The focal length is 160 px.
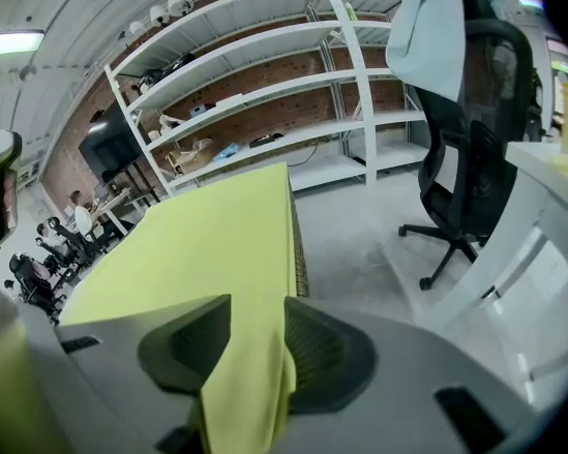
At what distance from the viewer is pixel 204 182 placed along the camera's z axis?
74.52 inches

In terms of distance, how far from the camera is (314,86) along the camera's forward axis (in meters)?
1.334

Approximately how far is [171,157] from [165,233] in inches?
53.06

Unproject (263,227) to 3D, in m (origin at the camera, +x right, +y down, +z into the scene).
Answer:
(-0.034, 0.000, 0.254)

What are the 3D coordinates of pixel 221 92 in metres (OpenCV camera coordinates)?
(-0.622, -1.488, 1.291)

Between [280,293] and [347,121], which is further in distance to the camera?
[347,121]

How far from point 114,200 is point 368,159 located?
10.295 feet

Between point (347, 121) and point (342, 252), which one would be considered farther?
point (347, 121)

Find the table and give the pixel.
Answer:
(296,250)

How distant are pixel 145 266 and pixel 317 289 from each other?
83.0 centimetres

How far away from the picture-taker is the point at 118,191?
1.615 meters

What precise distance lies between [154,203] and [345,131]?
2.882m

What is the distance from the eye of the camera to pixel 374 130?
114.4 cm

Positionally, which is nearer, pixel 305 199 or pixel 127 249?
pixel 127 249

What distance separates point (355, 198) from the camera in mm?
1370

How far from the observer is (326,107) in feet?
4.954

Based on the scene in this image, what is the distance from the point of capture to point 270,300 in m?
0.158

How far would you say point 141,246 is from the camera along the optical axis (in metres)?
0.310
